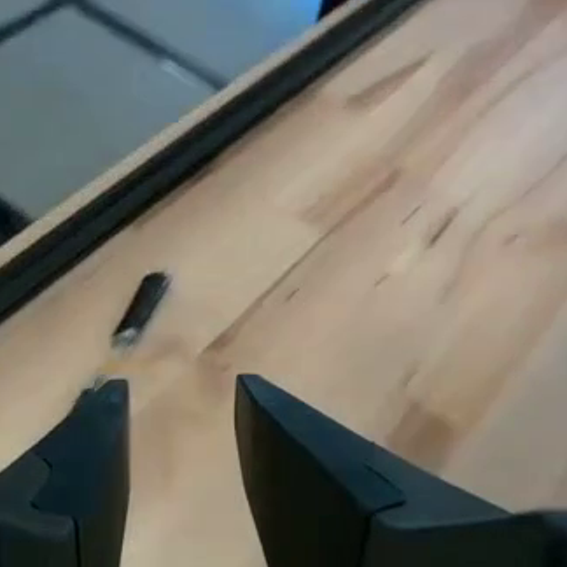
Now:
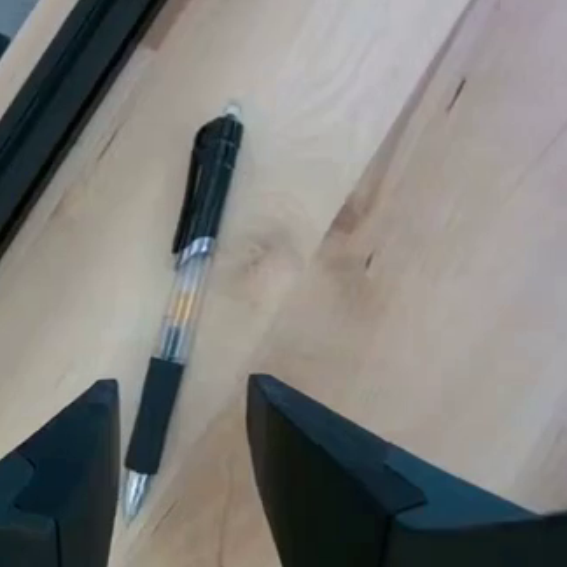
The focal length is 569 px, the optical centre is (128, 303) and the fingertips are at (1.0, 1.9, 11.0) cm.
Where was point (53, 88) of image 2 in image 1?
[59, 242]
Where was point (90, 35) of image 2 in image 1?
[94, 218]
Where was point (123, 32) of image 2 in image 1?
[115, 220]
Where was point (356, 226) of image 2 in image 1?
[222, 348]
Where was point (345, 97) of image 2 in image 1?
[232, 281]
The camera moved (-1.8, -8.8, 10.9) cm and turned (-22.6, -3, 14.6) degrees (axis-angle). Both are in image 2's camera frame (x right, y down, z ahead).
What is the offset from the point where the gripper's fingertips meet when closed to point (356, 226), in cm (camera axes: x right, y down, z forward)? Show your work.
In image 1: (222, 348)
Lens distortion: small
With the camera's turn undone = (222, 348) rotated by (22.6, 3, -14.6) degrees = (238, 87)
Parallax in y = 87 - 226 = -139 px
Pixels from centre = 87 - 303 = -216 px
Depth = (focal length * move down - pixels from centre * move ahead) / parallax = (569 * (-8.8) - (-216) * 10.9) / (-139) = (-5007.2 - (-2354.4)) / (-139) = -2652.8 / (-139) = 19.1 cm
Right of the camera = (x - centre x) * depth / focal length = (356 - 128) * 19.1 / 569 = 7.7 cm
Down from the camera = (y - centre y) * depth / focal length = (226 - 303) * 19.1 / 569 = -2.6 cm
Offset = (right, down, depth) - fingertips = (7.7, -2.6, 19.1) - (1.0, 1.9, 11.0) = (6.7, -4.5, 8.1) cm
If I closed now, would that point be between the fingertips? no
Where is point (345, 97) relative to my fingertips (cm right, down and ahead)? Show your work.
In image 1: (232, 281)
Lens distortion: small
With the camera's turn undone = (232, 281) rotated by (22.6, 3, -14.6) degrees = (235, 6)
Parallax in x = 235 - 345 = -110 px
Pixels from centre = 235 - 128 = 107 px
Depth = (focal length * move right - pixels from centre * move ahead) / parallax = (569 * (-1.8) - 107 * 10.9) / (-110) = (-1024.2 - 1166.3) / (-110) = -2190.5 / (-110) = 19.9 cm
Right of the camera = (x - centre x) * depth / focal length = (345 - 128) * 19.9 / 569 = 7.6 cm
Down from the camera = (y - centre y) * depth / focal length = (97 - 303) * 19.9 / 569 = -7.2 cm
Offset = (right, down, depth) - fingertips = (7.6, -7.2, 19.9) - (1.0, 1.9, 11.0) = (6.6, -9.1, 8.9) cm
If I closed now, would that point be between the fingertips? no
